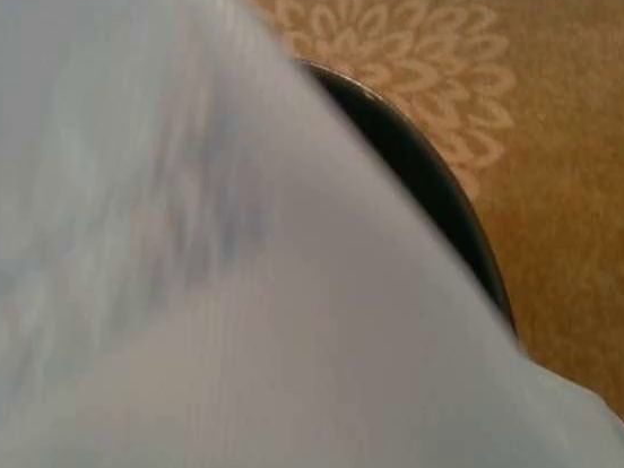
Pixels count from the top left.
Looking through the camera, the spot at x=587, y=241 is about 37.4 centimeters away.
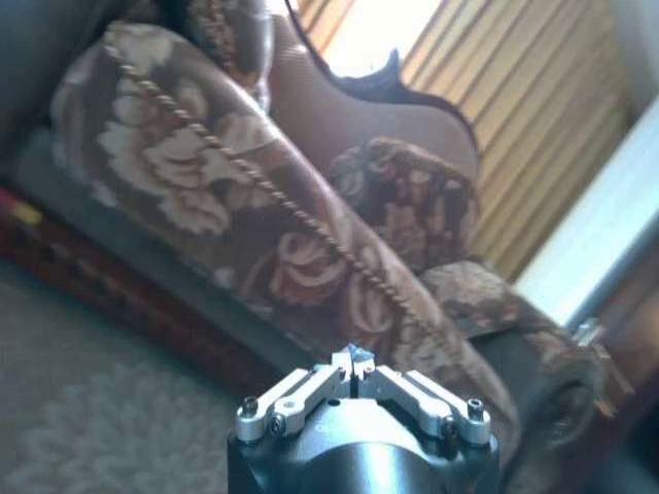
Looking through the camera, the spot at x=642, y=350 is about 207.5 centimeters away.
